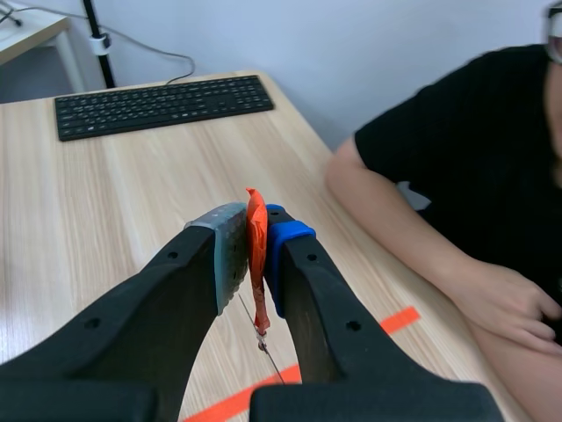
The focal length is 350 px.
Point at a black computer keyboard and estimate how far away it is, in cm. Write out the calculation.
Pixel: (116, 112)
Endpoints: (56, 120), (265, 90)
Size in the image = √((265 − 56)² + (120 − 90)²) = 211 px
Real size ≈ 41.4 cm
Depth = focal length × real size / size in the image = 350 × 41.4 / 211 = 68.7 cm
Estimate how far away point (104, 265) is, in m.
0.473
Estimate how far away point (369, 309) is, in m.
0.486
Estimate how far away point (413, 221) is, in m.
0.500
